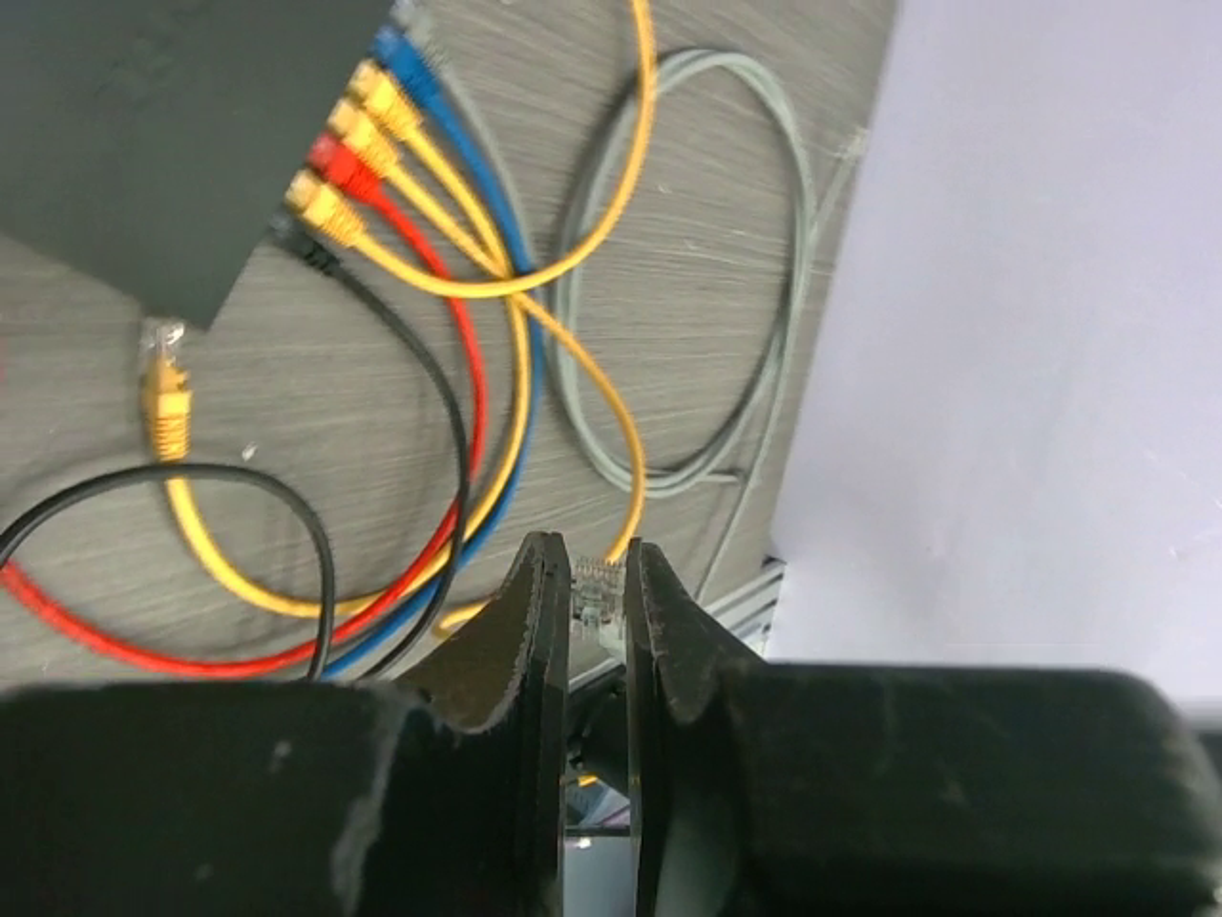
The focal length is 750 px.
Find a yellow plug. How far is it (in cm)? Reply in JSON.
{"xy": [316, 201], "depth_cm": 24.4}
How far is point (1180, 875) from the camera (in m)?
0.029
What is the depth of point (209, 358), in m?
0.250
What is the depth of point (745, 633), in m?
0.751
